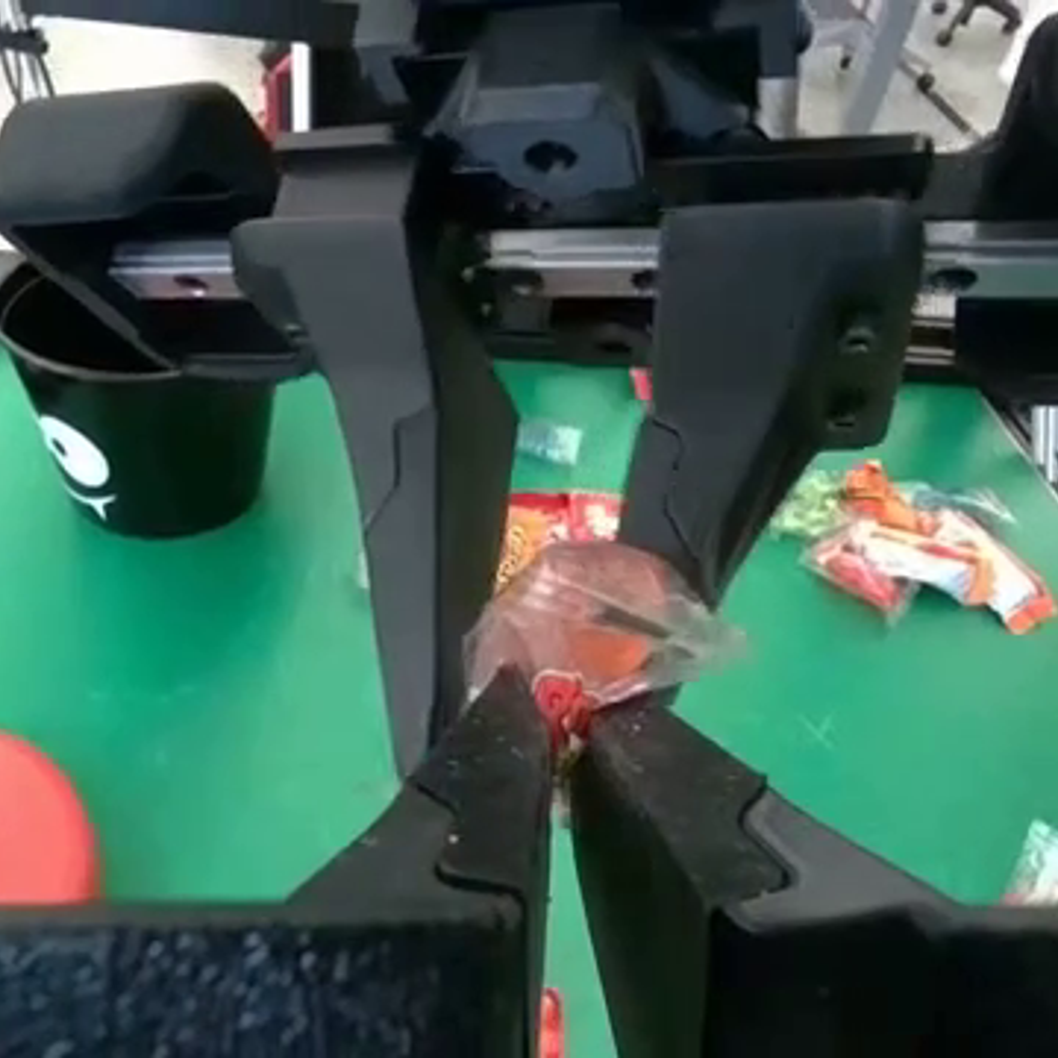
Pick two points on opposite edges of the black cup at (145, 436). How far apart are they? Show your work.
Physical size: about 13.3 cm
Opposite edges: (19, 373), (256, 491)
Size in the image = sqrt((256 - 19)^2 + (491 - 373)^2) = 265 px
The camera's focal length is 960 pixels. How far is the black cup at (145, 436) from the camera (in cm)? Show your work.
Distance from the camera = focal length * physical size / size in the image = 960 * 13.3 / 265 = 48.2 cm
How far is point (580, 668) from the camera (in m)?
0.104
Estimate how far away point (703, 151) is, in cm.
13.0
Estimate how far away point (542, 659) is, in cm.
10.5
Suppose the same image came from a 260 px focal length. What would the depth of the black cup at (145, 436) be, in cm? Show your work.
Distance from the camera = focal length * physical size / size in the image = 260 * 13.3 / 265 = 13.0 cm
